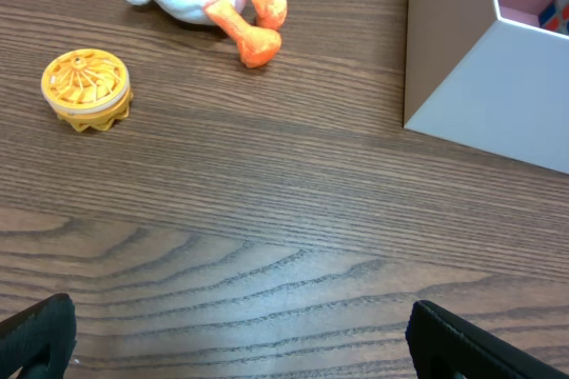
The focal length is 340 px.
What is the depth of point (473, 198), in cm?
23.1
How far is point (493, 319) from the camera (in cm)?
19.6
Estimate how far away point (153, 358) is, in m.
0.166
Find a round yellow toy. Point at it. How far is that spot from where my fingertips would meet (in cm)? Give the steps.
Where the fingertips would meet: pixel (240, 311), depth ~ 9.5 cm
Round yellow toy: pixel (86, 90), depth ~ 20.2 cm
Forward = object depth - fingertip depth = 20.2 - 9.5 = 10.7 cm
Right of the fingertips ~ -9.2 cm
Down from the fingertips ~ -9.3 cm
Total distance = sqrt(forward**2 + right**2 + down**2) = sqrt(10.7**2 + (-9.2)**2 + (-9.3)**2) = 16.9 cm
